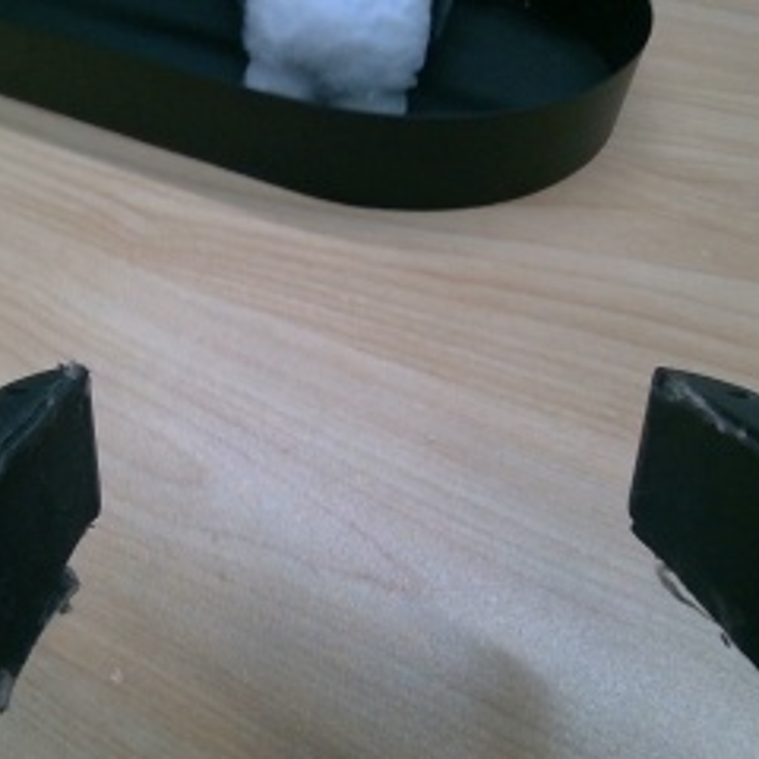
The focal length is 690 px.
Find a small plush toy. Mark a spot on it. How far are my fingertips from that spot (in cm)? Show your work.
Where the fingertips would meet: pixel (363, 419), depth ≈ 11.2 cm
Small plush toy: pixel (336, 52), depth ≈ 19.6 cm
Forward = object depth − fingertip depth = 19.6 − 11.2 = 8.4 cm
Right of the fingertips ≈ -0.1 cm
Down from the fingertips ≈ -10.0 cm
Straight-line distance = √(forward² + right² + down²) = √(8.4² + (-0.1)² + (-10.0)²) = 13.1 cm
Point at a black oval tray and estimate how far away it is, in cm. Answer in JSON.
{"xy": [131, 64], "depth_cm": 19.9}
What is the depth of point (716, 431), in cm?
7.8
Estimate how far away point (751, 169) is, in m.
0.211
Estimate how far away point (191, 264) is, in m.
0.184
